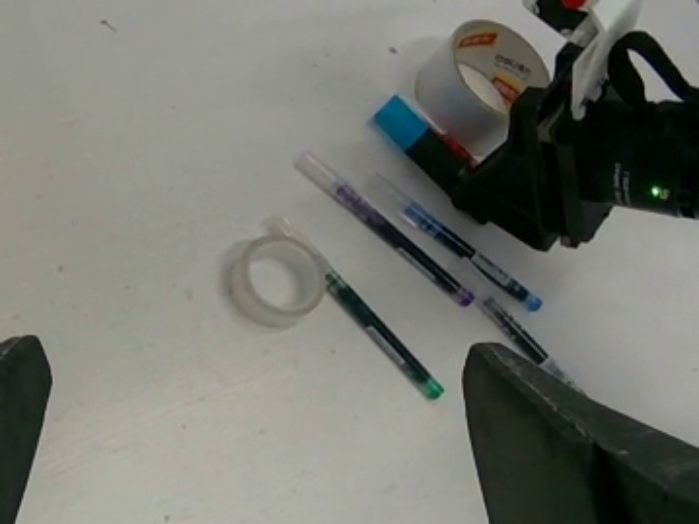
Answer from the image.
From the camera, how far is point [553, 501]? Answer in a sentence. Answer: Along the camera's viewing axis, point [553, 501] is 105 mm out.
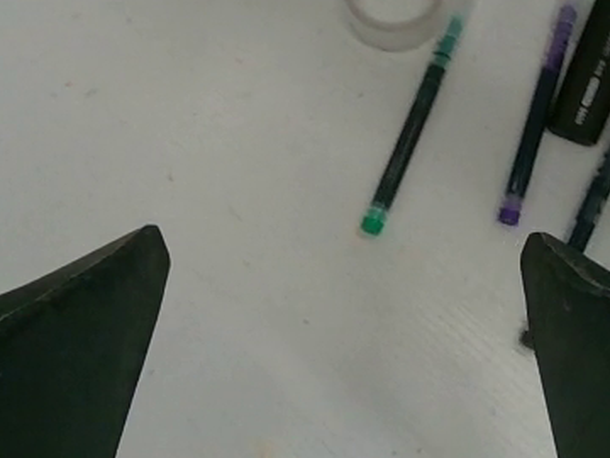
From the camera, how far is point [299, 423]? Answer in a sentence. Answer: Along the camera's viewing axis, point [299, 423] is 287 mm out.
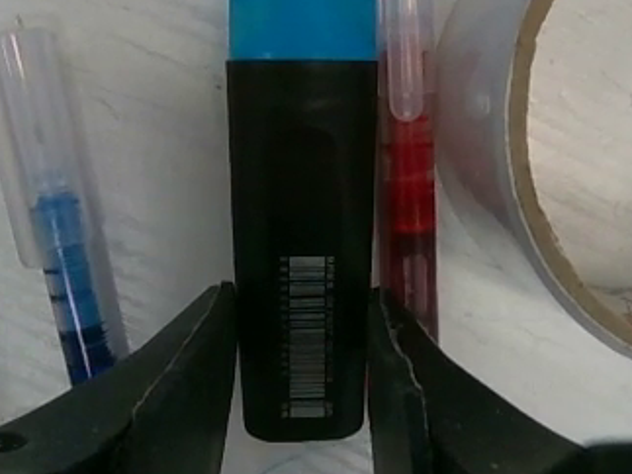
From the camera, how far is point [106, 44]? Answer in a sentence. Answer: Along the camera's viewing axis, point [106, 44] is 145 mm out.
